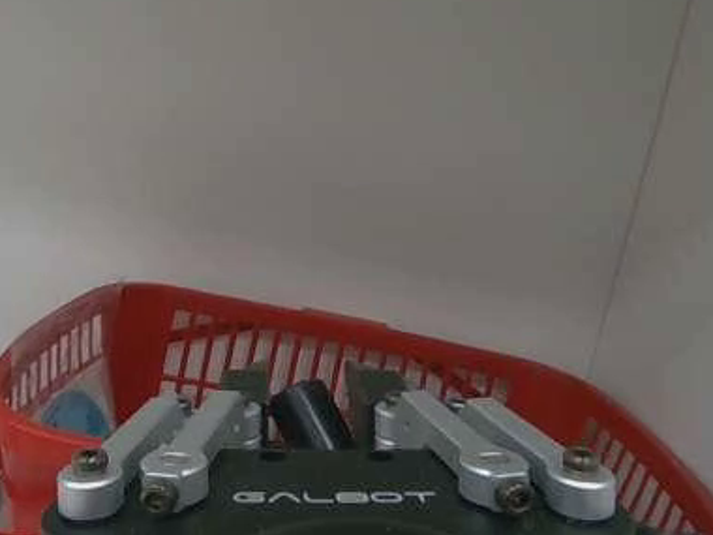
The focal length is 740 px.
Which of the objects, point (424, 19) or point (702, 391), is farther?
point (424, 19)

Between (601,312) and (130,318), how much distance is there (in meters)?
0.24

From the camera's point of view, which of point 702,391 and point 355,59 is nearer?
point 702,391

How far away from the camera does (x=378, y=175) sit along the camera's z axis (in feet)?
1.22

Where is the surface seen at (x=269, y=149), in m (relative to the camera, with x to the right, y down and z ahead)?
(-0.044, -0.060, 0.368)

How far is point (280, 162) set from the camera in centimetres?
36.9

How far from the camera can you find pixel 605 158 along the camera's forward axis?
1.233 feet

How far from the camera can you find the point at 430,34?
0.36 meters

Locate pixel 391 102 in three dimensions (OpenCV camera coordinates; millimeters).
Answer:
(17, -82, 365)

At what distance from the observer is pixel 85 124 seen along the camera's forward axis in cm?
36.1

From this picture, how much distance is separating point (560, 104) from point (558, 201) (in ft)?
0.16

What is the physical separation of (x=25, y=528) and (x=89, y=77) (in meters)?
0.23

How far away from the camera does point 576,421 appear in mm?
362

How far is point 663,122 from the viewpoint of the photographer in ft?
1.21

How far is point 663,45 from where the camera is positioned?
36.5 cm

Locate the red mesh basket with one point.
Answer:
[152, 346]

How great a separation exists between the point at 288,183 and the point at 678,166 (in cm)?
18.1
